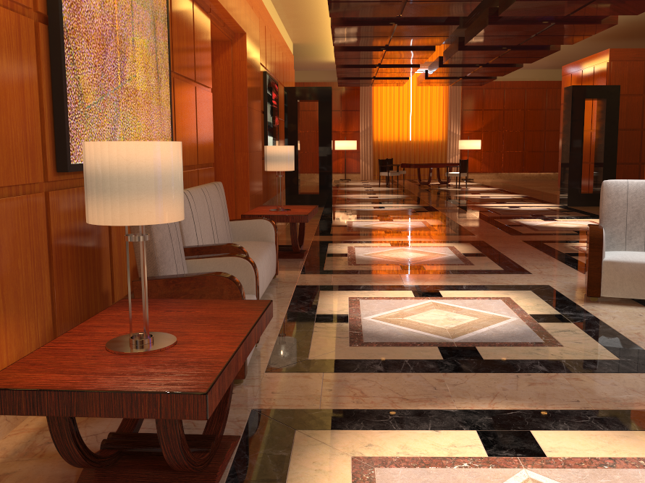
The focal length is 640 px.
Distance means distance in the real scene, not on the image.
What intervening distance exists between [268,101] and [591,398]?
9.21 metres

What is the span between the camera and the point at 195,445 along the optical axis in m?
2.50

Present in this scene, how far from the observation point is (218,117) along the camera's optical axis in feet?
27.9

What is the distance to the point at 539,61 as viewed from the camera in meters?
22.0

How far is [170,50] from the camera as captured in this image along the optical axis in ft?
17.3

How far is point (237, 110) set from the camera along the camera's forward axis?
335 inches

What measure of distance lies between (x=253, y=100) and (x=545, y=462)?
7252 millimetres

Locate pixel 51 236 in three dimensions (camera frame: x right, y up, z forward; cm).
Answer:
(-133, 2, 318)

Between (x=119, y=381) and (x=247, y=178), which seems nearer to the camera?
(x=119, y=381)

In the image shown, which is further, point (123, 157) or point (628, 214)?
point (628, 214)

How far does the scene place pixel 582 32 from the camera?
1129cm

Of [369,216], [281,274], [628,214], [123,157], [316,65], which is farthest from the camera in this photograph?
[316,65]

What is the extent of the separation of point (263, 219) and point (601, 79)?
39.9ft

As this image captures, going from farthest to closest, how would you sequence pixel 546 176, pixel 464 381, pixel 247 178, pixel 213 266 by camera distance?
1. pixel 546 176
2. pixel 247 178
3. pixel 213 266
4. pixel 464 381

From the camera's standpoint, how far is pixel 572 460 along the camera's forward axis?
2.56 meters

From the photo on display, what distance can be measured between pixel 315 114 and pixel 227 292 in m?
21.9

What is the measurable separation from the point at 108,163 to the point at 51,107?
1284 millimetres

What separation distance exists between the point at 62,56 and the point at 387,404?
2330 mm

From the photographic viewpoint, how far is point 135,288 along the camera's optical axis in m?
3.31

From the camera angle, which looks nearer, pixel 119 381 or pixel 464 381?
pixel 119 381

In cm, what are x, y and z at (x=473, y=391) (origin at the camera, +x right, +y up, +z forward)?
(77, -77, 329)

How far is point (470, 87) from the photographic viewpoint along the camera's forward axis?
24266 millimetres

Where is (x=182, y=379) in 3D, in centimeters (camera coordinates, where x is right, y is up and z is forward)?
(-43, -43, 200)
